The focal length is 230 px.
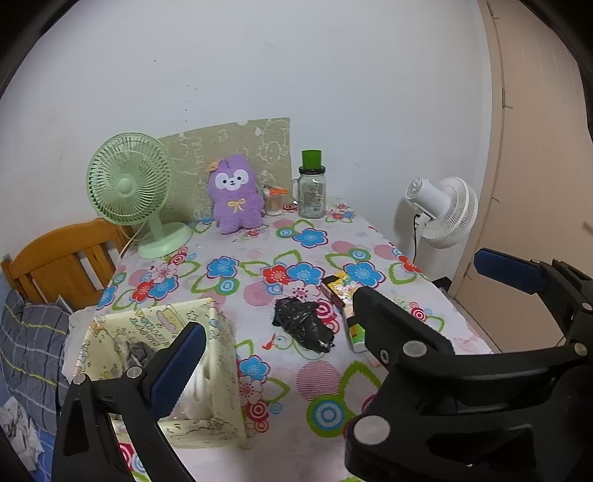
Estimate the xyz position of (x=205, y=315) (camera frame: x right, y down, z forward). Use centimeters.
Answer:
(-11.3, 6.8, 25.5)

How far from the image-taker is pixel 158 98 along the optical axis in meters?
0.43

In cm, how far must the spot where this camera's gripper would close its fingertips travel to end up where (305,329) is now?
17.9

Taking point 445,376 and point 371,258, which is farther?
point 371,258

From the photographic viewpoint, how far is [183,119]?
1.631 ft

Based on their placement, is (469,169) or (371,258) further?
(469,169)

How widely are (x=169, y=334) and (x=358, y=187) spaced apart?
742 millimetres

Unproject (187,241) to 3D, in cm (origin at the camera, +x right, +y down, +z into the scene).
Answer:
(-30.1, -4.9, 56.7)

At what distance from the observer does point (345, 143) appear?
2.209ft

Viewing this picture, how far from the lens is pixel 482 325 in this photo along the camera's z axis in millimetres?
1044

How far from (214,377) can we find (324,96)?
736 millimetres

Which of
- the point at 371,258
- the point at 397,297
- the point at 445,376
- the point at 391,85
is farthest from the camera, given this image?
the point at 391,85

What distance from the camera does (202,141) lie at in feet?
1.82

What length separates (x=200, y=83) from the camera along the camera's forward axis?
451 millimetres

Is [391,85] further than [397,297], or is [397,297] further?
[391,85]

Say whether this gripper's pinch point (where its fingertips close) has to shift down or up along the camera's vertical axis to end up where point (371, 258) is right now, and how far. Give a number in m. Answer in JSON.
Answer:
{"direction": "up", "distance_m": 0.037}

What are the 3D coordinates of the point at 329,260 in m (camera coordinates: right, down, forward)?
(0.063, 0.004, 0.468)

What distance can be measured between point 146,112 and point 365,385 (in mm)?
800

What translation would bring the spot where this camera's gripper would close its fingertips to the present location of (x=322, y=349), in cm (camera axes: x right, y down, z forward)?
(3.2, 8.5, 15.5)

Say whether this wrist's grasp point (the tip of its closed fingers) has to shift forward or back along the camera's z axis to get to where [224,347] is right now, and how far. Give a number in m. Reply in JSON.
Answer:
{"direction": "forward", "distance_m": 0.095}

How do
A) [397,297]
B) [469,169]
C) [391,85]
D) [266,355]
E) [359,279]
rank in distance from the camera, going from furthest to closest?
1. [469,169]
2. [391,85]
3. [359,279]
4. [397,297]
5. [266,355]

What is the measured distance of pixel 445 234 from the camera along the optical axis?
0.67 meters

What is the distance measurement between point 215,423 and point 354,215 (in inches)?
24.16

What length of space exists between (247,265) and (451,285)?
1403 mm

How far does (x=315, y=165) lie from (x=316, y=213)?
13.3 centimetres

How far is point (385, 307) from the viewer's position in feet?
0.25

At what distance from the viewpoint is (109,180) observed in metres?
0.33
